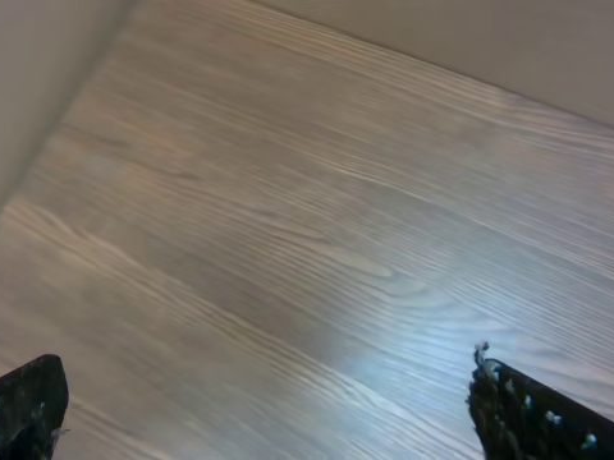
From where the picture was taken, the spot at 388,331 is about 448 mm away.
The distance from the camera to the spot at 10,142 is 487 mm.
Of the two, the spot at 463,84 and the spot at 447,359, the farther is the spot at 463,84.
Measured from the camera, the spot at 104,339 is 457 mm away.
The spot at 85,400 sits 441 mm from the camera.
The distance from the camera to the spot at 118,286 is 471 mm.
